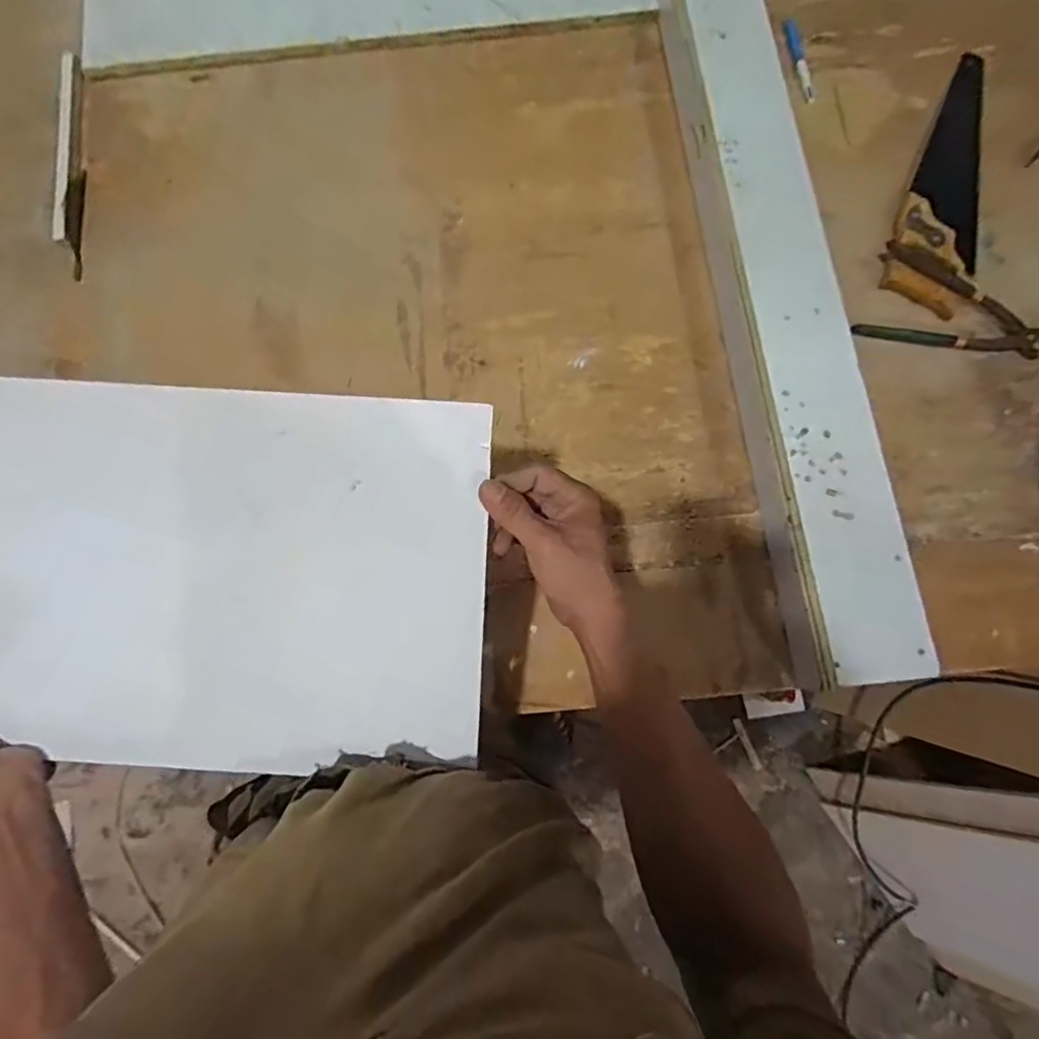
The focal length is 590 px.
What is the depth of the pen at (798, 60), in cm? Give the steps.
Opposite edges: (786, 18), (811, 102)
Physical span parallel to the image plane ≈ 12.1 cm
Apparent span = √((811 − 786)² + (102 − 18)²) = 88 px
Distance from the camera = focal length × physical span / apparent span = 590 × 12.1 / 88 = 81.1 cm
